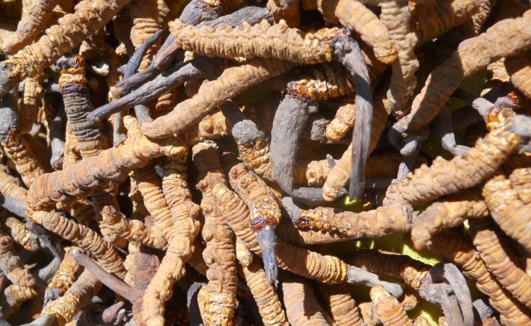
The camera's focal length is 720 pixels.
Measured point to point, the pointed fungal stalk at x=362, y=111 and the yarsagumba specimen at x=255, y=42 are 3.1 cm apart.
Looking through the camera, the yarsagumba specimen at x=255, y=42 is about 17.9 cm away.
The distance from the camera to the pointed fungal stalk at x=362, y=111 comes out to 17.5 cm.
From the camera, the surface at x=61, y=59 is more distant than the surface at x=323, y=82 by 3.7 cm.
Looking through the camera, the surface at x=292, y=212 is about 20.3 cm away.
